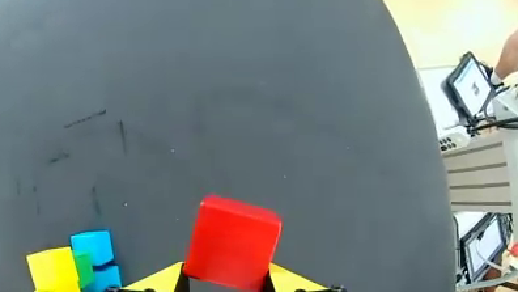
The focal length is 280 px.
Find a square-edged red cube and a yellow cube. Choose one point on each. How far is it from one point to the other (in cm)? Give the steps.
Square-edged red cube: at (234, 237), depth ≈ 9.5 cm
Yellow cube: at (51, 267), depth ≈ 17.1 cm
Difference across the image ≈ 14.7 cm
Depth difference = 17.1 − 9.5 = 7.6 cm
Straight-line distance = √(difference across the image² + depth difference²) = √(14.7² + 7.6²) = 16.5 cm
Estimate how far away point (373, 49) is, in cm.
26.2
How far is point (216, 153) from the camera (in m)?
0.261
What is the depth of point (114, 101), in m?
0.275
